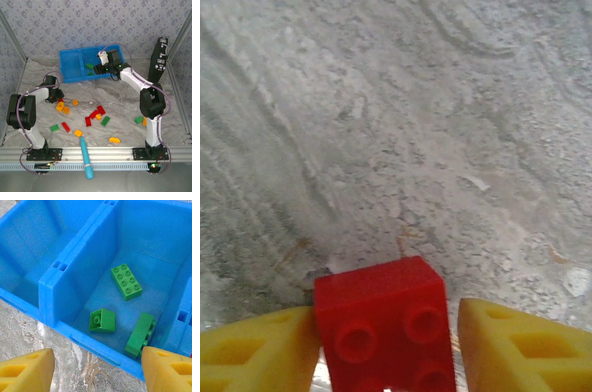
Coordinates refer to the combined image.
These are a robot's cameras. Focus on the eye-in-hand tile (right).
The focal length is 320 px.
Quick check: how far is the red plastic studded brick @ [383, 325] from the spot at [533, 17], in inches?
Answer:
Looks like 3.7 inches.
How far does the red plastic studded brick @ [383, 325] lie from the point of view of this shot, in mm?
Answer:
74 millimetres.
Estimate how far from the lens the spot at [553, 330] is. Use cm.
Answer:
That's 7.0 centimetres.
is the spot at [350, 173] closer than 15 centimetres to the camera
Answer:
Yes.
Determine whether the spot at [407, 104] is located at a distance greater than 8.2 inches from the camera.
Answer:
No.
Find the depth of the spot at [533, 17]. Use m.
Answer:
Approximately 0.095 metres.
